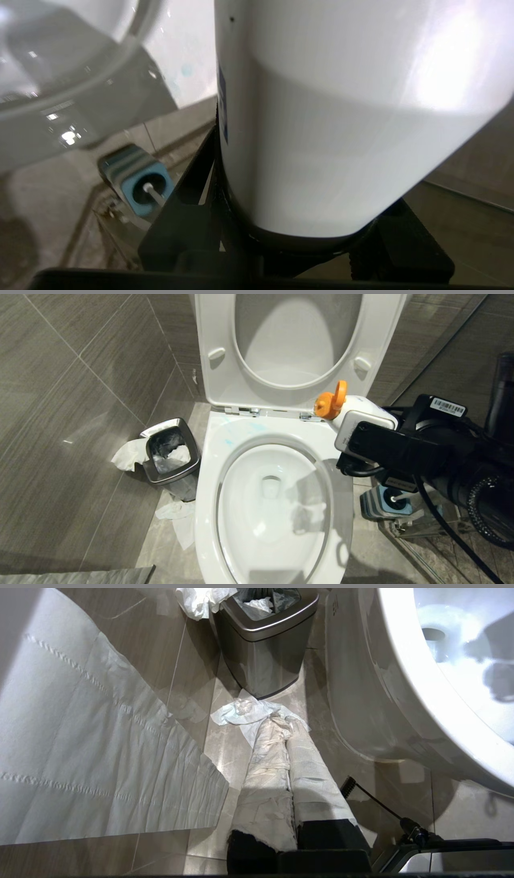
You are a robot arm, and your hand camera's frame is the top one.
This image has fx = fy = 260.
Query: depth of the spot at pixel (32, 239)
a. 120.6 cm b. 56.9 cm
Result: b
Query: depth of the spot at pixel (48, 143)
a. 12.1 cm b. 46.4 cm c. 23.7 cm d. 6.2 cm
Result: c
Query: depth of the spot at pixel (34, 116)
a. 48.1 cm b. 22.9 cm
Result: b
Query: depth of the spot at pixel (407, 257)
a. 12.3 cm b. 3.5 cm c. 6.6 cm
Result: c
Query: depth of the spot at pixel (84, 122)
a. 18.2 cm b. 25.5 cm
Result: b
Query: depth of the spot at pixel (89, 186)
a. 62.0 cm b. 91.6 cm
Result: a
